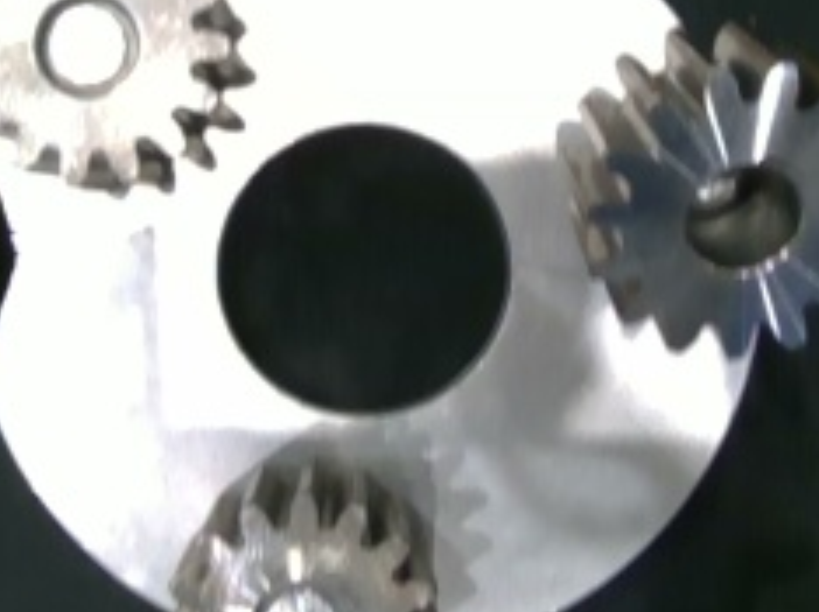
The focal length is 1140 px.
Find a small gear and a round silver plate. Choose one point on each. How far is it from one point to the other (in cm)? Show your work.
Small gear: pixel (733, 201), depth ≈ 15.4 cm
Round silver plate: pixel (439, 12), depth ≈ 19.4 cm
Offset in the image plane ≈ 5.1 cm
Depth offset = 19.4 - 15.4 = 4.0 cm
Straight-line distance = √(offset in the image plane² + depth offset²) = √(5.1² + 4.0²) = 6.5 cm
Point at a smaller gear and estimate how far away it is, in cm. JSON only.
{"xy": [103, 68], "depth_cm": 16.7}
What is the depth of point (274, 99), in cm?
19.5
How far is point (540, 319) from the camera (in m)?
0.20
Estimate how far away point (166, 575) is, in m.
0.20
